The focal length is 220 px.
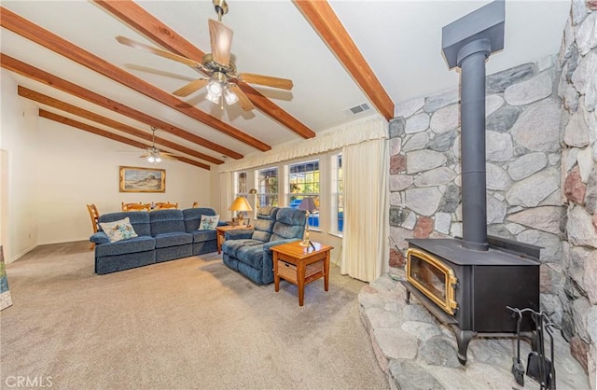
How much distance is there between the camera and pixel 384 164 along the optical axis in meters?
3.10

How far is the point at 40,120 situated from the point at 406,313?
8420 millimetres

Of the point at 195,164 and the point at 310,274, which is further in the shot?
the point at 195,164

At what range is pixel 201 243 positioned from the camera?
4.68 m

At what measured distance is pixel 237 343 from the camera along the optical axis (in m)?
1.89

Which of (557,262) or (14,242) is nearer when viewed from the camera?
(557,262)

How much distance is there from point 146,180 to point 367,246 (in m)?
7.01

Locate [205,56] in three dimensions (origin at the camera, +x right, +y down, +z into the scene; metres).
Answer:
(-0.76, -1.14, 1.77)

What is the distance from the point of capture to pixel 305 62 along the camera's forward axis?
8.07 feet

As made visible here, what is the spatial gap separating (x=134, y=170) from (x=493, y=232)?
8.38 metres

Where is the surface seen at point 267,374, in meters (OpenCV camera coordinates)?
(-0.23, 1.32, 1.58)

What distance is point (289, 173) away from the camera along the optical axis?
514 centimetres

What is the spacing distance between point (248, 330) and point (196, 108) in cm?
371

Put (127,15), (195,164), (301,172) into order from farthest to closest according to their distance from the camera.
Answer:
(195,164) → (301,172) → (127,15)

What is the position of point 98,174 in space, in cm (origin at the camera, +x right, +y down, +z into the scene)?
(-563, -59, 606)

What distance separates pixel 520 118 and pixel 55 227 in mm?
9076

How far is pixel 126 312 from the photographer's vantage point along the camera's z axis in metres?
2.38

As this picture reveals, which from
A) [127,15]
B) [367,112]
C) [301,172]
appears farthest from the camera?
[301,172]

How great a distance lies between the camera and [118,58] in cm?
288

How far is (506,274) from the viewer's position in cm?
145

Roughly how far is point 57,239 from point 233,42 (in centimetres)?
687

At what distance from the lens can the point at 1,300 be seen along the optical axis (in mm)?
2385

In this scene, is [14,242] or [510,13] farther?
[14,242]
